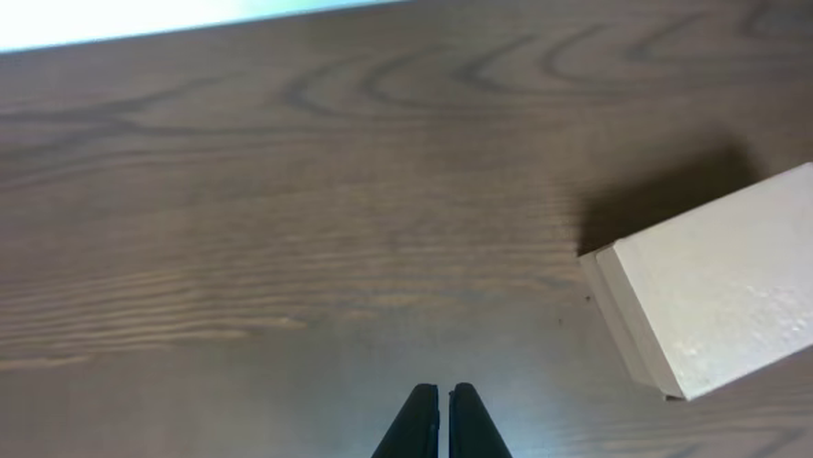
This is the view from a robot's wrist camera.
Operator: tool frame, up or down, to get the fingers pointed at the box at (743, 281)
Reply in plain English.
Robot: The gripper should go down.
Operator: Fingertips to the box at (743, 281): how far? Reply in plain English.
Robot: That's about 37.4 cm.
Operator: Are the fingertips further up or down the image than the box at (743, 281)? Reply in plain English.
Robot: In the image, the fingertips appear further down.
